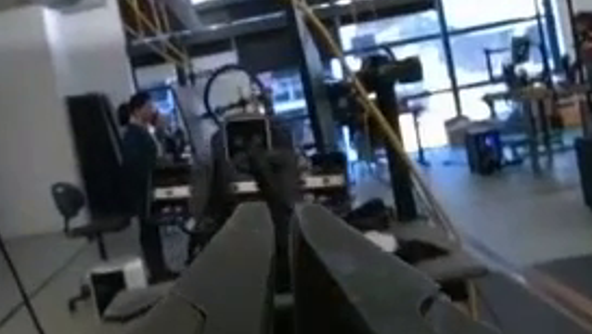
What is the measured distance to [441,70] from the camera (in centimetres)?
588.3

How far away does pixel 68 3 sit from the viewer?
5.54 m

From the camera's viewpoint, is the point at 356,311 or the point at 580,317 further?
the point at 580,317

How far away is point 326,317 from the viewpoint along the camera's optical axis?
0.09 m

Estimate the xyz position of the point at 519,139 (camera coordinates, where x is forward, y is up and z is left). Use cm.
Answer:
(598.4, 23.5, -180.5)

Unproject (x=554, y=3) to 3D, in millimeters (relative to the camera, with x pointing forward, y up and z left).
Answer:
(5707, 1303, -2020)

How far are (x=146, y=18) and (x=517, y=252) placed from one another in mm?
3210

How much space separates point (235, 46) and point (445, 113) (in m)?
1.82

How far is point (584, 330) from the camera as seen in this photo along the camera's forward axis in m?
3.53

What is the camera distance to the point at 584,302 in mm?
3874

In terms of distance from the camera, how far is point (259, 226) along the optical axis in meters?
0.10

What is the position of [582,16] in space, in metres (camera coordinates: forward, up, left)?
(5.685, 1.191, -2.221)

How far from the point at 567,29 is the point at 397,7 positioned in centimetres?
131.6

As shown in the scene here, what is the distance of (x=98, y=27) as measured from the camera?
5.57 metres

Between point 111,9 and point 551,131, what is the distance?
3693mm

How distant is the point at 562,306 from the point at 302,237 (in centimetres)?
408.6

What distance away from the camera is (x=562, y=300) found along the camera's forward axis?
12.969ft

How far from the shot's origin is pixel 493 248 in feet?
16.63

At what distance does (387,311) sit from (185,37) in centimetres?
549.0
